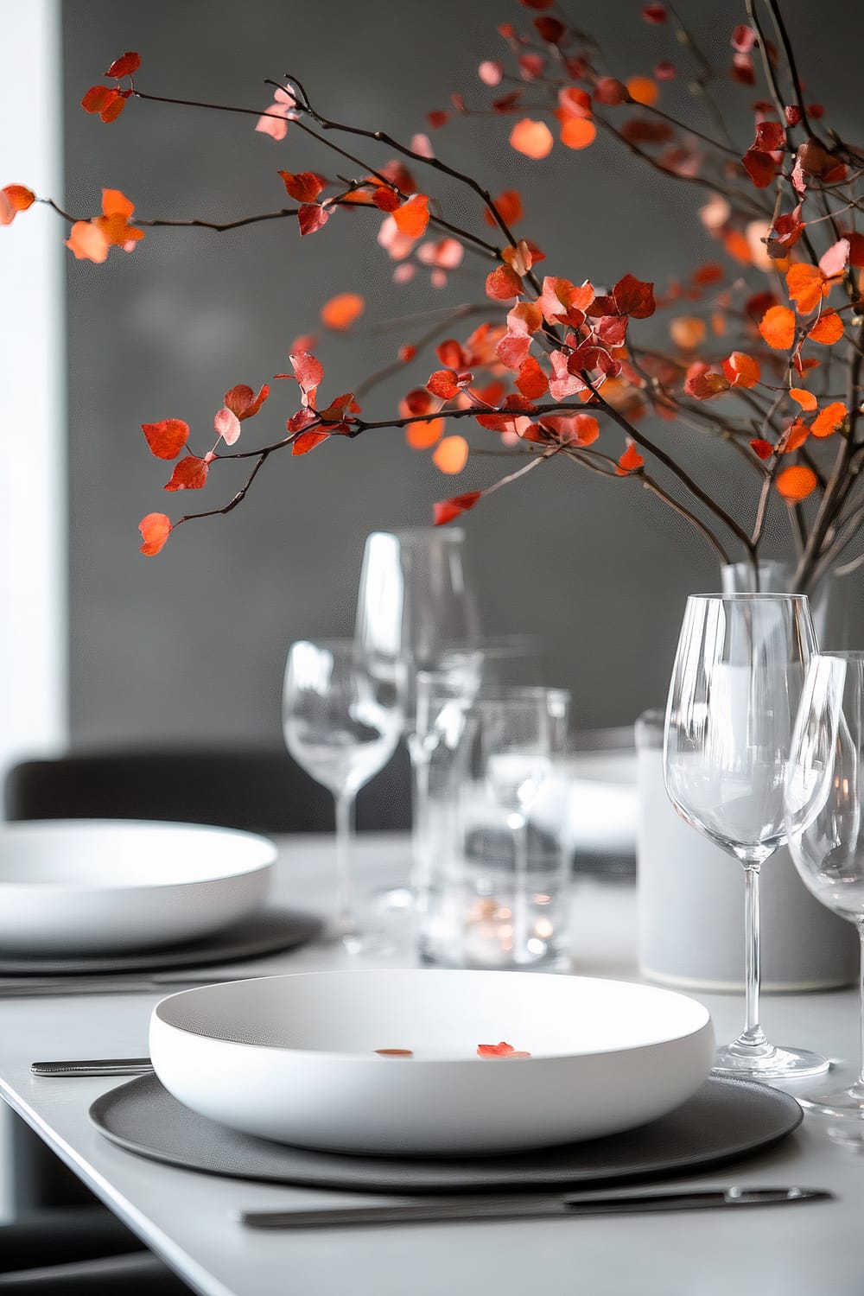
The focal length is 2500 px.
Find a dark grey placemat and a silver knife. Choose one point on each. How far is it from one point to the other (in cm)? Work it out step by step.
Dark grey placemat: pixel (566, 1164), depth ≈ 105.7 cm
Silver knife: pixel (530, 1208), depth ≈ 101.6 cm
Gap across the image ≈ 1.9 cm
Depth gap = 105.7 − 101.6 = 4.1 cm
Distance = √(gap across the image² + depth gap²) = √(1.9² + 4.1²) = 4.5 cm
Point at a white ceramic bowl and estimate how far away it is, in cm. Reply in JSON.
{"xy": [446, 1083], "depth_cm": 102.2}
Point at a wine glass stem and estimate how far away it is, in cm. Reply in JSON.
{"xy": [752, 958], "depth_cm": 125.2}
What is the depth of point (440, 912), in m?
1.55
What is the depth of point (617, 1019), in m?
1.20
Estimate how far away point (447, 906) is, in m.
1.55
